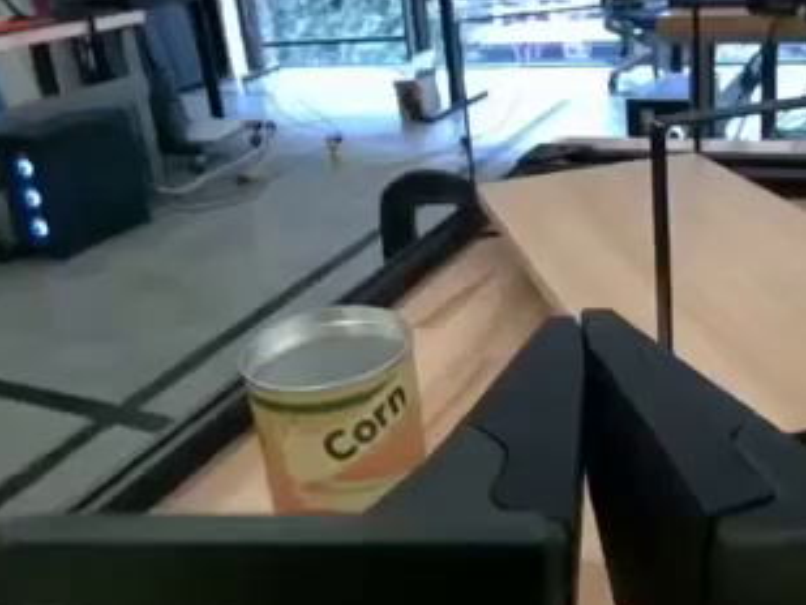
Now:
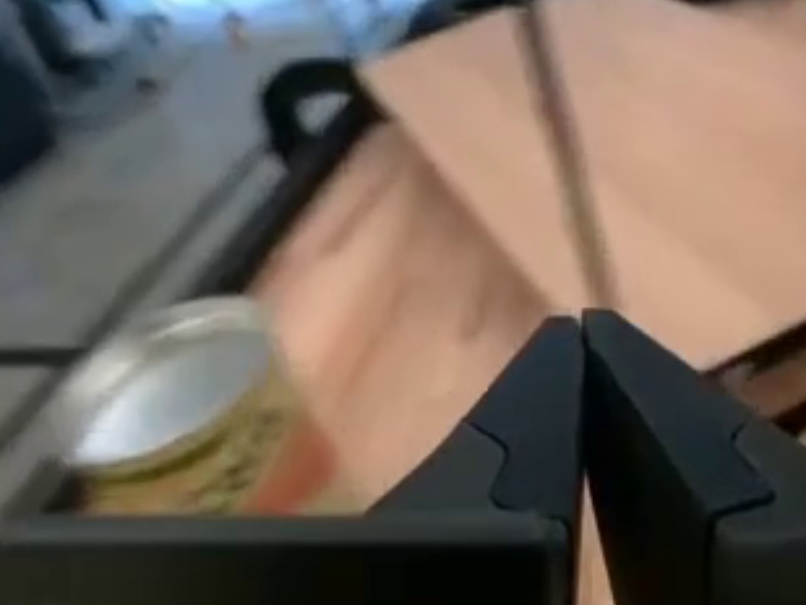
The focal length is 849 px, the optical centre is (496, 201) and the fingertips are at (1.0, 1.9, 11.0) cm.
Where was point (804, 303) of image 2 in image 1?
out of view
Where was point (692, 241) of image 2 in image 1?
[745, 359]
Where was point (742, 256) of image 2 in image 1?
[785, 379]
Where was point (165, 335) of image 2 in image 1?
[333, 325]
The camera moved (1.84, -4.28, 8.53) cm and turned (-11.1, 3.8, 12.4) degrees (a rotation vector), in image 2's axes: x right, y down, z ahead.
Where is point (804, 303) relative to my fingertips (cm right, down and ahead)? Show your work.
Same point in image 1: out of view, so can't triangulate
Estimated depth ~ 28.0 cm
Right of the camera = (x - centre x) * depth / focal length = (804 - 496) * 28.0 / 849 = 10.2 cm
Down from the camera = (y - centre y) * depth / focal length = (303 - 201) * 28.0 / 849 = 3.4 cm
From the fingertips = (right, down, depth) - fingertips = (10.2, 3.4, 28.0) - (1.0, 1.9, 11.0) = (9.2, 1.5, 17.0) cm
Between the fingers? no
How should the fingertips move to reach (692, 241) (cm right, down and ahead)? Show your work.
Same point in image 1: (745, 359)
Lens distortion: small
Without the rotation = (745, 359) rotated by (11.1, -3.8, -12.4) degrees = (692, 143)
Disparity in y = 143 - 241 = -98 px
Pixels from centre = 143 - 201 = -58 px
Depth = (focal length * move down - pixels from centre * move ahead) / disparity = (849 * (-4.28) - (-58) * 8.53) / (-98) = (-3633.72 - (-494.74)) / (-98) = -3138.98 / (-98) = 32.0 cm
Right of the camera = (x - centre x) * depth / focal length = (692 - 496) * 32.0 / 849 = 7.4 cm
Down from the camera = (y - centre y) * depth / focal length = (241 - 201) * 32.0 / 849 = 1.5 cm
From the fingertips = (right, down, depth) - fingertips = (7.4, 1.5, 32.0) - (1.0, 1.9, 11.0) = (6.4, -0.4, 21.0) cm
Between the fingers? no
